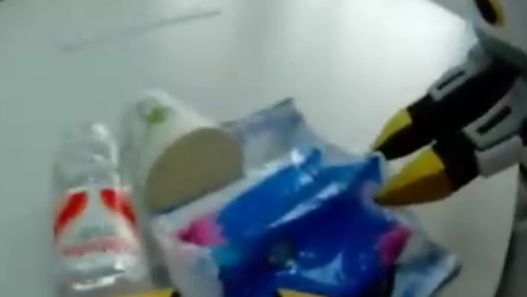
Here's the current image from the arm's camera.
**Say which is more distant from the camera: the bottle seen at (x=101, y=264) or the paper cup seen at (x=185, y=157).
1: the paper cup 2: the bottle**
1: the paper cup

**Hey, how wide's the paper cup seen at (x=185, y=157)?
1: 2 in 2: 4 in**
1: 2 in

